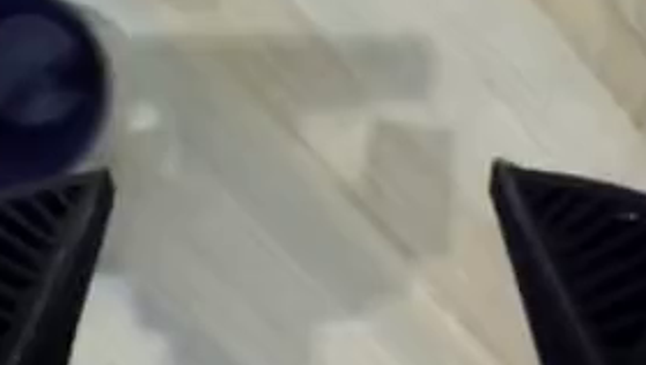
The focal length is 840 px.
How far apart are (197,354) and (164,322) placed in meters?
0.023

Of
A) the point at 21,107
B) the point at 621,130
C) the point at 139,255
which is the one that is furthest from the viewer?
the point at 621,130

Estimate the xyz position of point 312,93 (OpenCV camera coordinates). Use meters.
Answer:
(-0.005, -0.043, 0.407)

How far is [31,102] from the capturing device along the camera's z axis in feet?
1.196

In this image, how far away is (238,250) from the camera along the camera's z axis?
1.353 ft

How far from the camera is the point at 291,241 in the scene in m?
0.417

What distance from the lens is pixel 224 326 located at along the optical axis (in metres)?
0.417

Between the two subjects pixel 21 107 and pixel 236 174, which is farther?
pixel 236 174

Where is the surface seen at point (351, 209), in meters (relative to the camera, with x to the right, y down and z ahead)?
(0.014, 0.013, 0.421)

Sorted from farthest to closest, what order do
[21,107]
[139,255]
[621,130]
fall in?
[621,130]
[139,255]
[21,107]

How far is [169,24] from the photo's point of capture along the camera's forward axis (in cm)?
38.6

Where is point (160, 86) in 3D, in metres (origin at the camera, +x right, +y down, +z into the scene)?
(-0.076, -0.045, 0.390)

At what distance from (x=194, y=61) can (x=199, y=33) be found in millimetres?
13

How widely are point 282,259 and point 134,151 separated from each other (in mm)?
90

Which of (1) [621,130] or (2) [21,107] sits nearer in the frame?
(2) [21,107]

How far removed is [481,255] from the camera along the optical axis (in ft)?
1.445

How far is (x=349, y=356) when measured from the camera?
43.4cm

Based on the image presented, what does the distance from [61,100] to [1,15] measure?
0.046 metres

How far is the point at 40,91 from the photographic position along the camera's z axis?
1.195 feet

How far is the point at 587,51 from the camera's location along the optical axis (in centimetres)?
43.4

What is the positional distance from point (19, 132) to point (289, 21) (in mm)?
134

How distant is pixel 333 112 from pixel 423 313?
114mm
